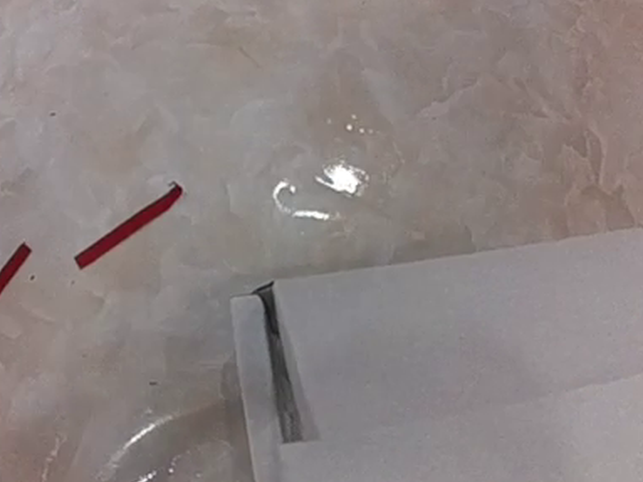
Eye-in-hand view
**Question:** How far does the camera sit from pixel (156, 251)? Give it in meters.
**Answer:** 0.177 metres.

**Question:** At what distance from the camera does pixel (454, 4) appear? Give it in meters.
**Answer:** 0.229 metres.

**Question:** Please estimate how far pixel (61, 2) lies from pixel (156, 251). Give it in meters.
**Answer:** 0.122 metres.

